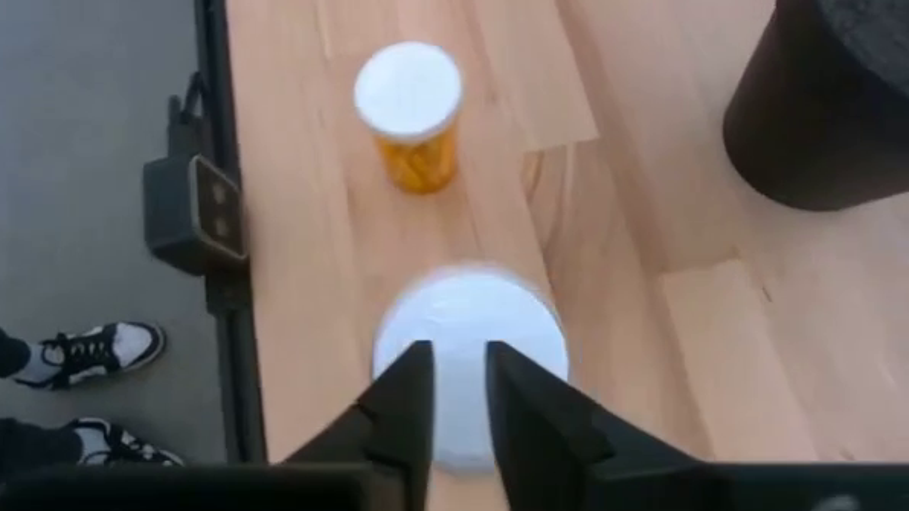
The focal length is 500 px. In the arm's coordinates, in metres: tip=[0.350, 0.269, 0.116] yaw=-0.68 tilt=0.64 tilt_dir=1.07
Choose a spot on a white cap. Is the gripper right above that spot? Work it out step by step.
White cap: at (409, 80)
Where the gripper would land: (468, 364)
Error right in the picture: about -0.023 m
Error up in the picture: about 0.121 m
Picture right, in the arm's axes = (cos(yaw), sin(yaw)) = (cos(-0.68), sin(-0.68)) = (0.778, -0.629)
Picture up, in the arm's axes = (-sin(yaw), cos(yaw)) = (0.629, 0.778)
Move = error right * picture right + error up * picture up = -0.023 * (0.778, -0.629) + 0.121 * (0.629, 0.778) = (0.058, 0.109) m
New position = tip + move = (0.350, 0.269) + (0.058, 0.109) = (0.408, 0.378) m
Length of the move = sqrt(0.058^2 + 0.109^2) = 0.123 m
Lined up (within 0.02 m)? 0.123 >= 0.02, so no
